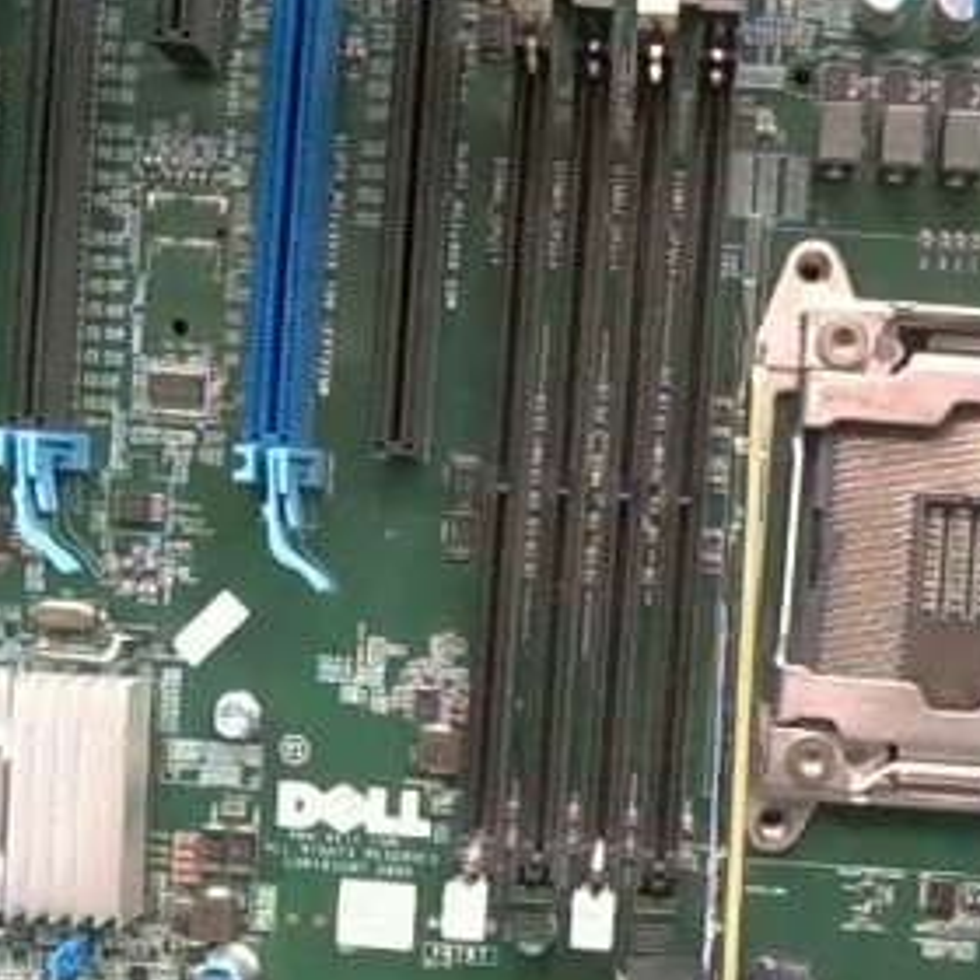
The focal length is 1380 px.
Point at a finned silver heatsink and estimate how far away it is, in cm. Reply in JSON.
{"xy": [1, 775], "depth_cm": 23.0}
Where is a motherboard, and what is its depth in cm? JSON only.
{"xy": [554, 481], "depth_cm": 23.3}
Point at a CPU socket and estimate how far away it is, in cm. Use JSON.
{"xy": [974, 505], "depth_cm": 23.2}
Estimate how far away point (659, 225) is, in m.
0.232
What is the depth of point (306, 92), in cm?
22.6
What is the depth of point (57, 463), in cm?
23.2
